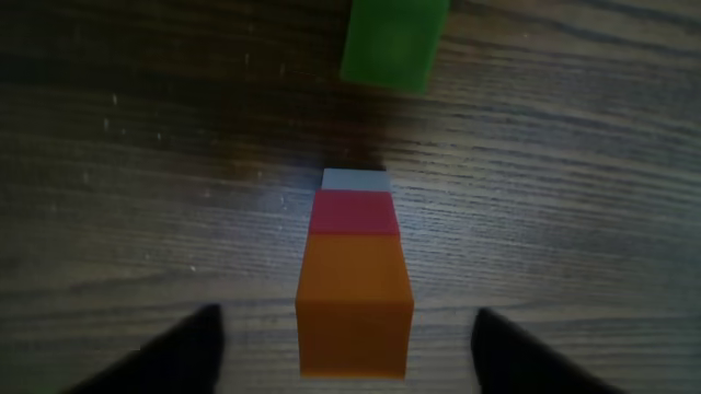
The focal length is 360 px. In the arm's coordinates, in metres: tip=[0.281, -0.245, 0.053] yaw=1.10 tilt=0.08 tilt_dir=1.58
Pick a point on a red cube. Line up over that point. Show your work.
Red cube: pixel (353, 213)
Going straight down, the gripper lands at: (343, 329)
Offset right in the image: about 0.004 m
Offset up in the image: about 0.023 m
Image right, in the arm's axes = (cos(yaw), sin(yaw)) = (cos(1.10), sin(1.10)) = (0.454, 0.891)
Image up, in the arm's axes = (-sin(yaw), cos(yaw)) = (-0.891, 0.454)
Move = offset right * image right + offset up * image up = 0.004 * (0.454, 0.891) + 0.023 * (-0.891, 0.454) = (-0.019, 0.014) m
New position = tip + move = (0.281, -0.245) + (-0.019, 0.014) = (0.262, -0.231) m
Length of the move = sqrt((-0.019)^2 + 0.014^2) = 0.024 m
Already lined up (within 0.02 m)? 0.024 >= 0.02, so no
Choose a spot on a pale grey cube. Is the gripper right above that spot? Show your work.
Pale grey cube: pixel (356, 180)
Going straight down, the gripper lands at: (343, 329)
Offset right in the image: about 0.006 m
Offset up in the image: about 0.022 m
Image right, in the arm's axes = (cos(yaw), sin(yaw)) = (cos(1.10), sin(1.10)) = (0.454, 0.891)
Image up, in the arm's axes = (-sin(yaw), cos(yaw)) = (-0.891, 0.454)
Move = offset right * image right + offset up * image up = 0.006 * (0.454, 0.891) + 0.022 * (-0.891, 0.454) = (-0.017, 0.015) m
New position = tip + move = (0.281, -0.245) + (-0.017, 0.015) = (0.264, -0.230) m
Length of the move = sqrt((-0.017)^2 + 0.015^2) = 0.023 m
Lined up (within 0.02 m)? 0.023 >= 0.02, so no
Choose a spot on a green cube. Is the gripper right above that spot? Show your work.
Green cube: pixel (395, 44)
Going straight down, the gripper lands at: (343, 329)
Offset right in the image: about 0.016 m
Offset up in the image: about 0.071 m
Image right, in the arm's axes = (cos(yaw), sin(yaw)) = (cos(1.10), sin(1.10)) = (0.454, 0.891)
Image up, in the arm's axes = (-sin(yaw), cos(yaw)) = (-0.891, 0.454)
Move = offset right * image right + offset up * image up = 0.016 * (0.454, 0.891) + 0.071 * (-0.891, 0.454) = (-0.056, 0.046) m
New position = tip + move = (0.281, -0.245) + (-0.056, 0.046) = (0.225, -0.199) m
Length of the move = sqrt((-0.056)^2 + 0.046^2) = 0.072 m
Lined up (within 0.02 m)? 0.072 >= 0.02, so no
